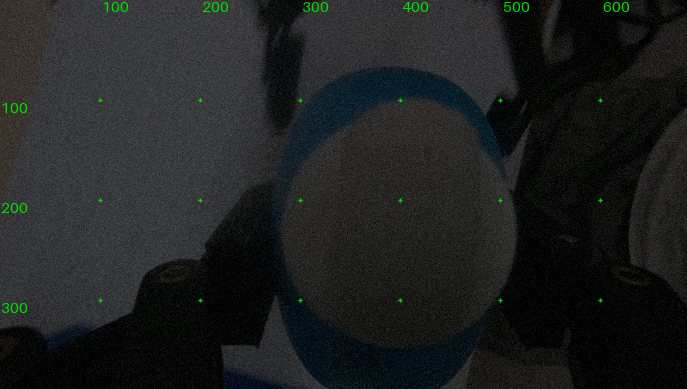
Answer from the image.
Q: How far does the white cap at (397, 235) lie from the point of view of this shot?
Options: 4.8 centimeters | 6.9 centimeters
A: 6.9 centimeters
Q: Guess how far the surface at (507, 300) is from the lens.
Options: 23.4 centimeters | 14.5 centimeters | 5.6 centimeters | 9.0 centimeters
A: 9.0 centimeters
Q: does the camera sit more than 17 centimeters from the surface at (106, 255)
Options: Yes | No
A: Yes
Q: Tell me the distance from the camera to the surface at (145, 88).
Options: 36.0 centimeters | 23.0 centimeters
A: 36.0 centimeters
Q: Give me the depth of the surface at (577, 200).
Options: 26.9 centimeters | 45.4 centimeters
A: 45.4 centimeters
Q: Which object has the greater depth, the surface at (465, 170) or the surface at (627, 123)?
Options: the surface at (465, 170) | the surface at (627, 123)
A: the surface at (627, 123)
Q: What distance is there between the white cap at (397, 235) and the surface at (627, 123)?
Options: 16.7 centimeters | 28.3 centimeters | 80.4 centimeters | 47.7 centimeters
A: 47.7 centimeters
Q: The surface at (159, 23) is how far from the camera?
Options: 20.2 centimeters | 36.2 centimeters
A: 36.2 centimeters
